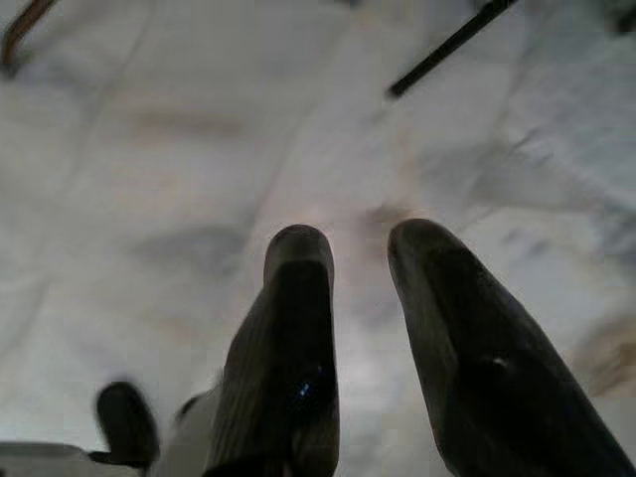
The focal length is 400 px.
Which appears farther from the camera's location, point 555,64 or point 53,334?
point 555,64

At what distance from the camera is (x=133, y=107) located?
726 mm

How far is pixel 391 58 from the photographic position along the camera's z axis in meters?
0.721

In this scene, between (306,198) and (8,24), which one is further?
(8,24)

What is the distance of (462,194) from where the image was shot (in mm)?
657

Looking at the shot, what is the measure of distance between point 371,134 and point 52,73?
0.603 meters

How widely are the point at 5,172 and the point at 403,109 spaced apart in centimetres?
70.8

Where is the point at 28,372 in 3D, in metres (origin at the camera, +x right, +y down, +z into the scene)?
(-0.460, 0.217, 0.631)

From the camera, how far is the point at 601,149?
730 millimetres

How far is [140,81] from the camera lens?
2.418ft

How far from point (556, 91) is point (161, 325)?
32.11 inches

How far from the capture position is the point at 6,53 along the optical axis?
2.257ft

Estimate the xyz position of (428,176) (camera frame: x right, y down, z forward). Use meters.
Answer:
(0.181, -0.096, 0.660)

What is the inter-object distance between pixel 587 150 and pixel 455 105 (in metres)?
0.260

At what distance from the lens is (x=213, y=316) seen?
62.7 cm

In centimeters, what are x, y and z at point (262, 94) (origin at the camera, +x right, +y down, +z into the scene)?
(-10.1, -25.2, 72.0)

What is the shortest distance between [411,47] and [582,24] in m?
0.355

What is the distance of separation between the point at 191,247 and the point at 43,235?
255 mm

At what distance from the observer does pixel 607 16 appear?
0.783 m

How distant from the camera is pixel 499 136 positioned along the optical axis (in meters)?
0.704

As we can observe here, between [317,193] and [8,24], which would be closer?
[317,193]
